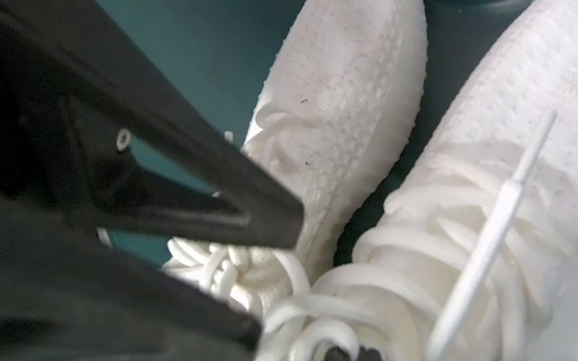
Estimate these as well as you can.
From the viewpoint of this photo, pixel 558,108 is 102 millimetres away.
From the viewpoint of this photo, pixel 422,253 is 103 millimetres away.
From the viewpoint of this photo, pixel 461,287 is 88 millimetres away.
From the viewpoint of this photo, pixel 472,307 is 92 millimetres away.
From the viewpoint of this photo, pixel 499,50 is 119 millimetres away.
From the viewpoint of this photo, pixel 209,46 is 300 millimetres away.
